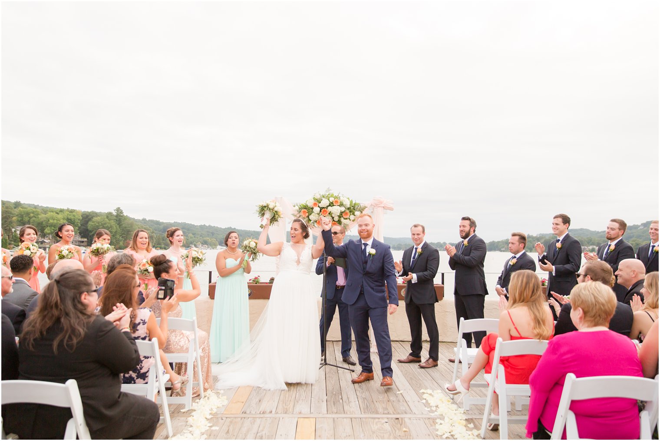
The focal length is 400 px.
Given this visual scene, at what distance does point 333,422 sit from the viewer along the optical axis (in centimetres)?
367

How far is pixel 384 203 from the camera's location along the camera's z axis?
6.69m

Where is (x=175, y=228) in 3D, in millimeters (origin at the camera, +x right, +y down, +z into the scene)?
(-2432, 133, 6355)

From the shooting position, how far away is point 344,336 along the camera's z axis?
19.8ft

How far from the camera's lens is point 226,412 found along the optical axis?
3898 mm

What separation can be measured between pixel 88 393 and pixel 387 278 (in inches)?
134

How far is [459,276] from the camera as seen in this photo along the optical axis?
595 centimetres

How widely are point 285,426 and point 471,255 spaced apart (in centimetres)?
360

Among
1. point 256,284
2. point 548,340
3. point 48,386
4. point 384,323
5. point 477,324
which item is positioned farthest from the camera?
point 256,284

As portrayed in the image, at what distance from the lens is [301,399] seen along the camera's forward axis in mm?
4301

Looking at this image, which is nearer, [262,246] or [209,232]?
[262,246]

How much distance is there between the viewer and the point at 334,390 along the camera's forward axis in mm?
4617

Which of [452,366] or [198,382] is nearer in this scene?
[198,382]

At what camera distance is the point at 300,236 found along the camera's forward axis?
17.2ft

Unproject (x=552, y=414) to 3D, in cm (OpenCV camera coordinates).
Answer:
(141, 123, 257)

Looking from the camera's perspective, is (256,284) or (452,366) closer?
(452,366)

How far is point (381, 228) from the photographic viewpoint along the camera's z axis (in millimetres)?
6773

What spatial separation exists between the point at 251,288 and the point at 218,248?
1.51 meters

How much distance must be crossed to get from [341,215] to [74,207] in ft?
37.5

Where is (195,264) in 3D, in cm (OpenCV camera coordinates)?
(-203, 66, 608)

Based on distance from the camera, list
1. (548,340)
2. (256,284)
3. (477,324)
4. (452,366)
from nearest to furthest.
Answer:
(548,340), (477,324), (452,366), (256,284)

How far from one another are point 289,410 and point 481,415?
185 centimetres

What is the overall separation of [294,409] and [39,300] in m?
2.58
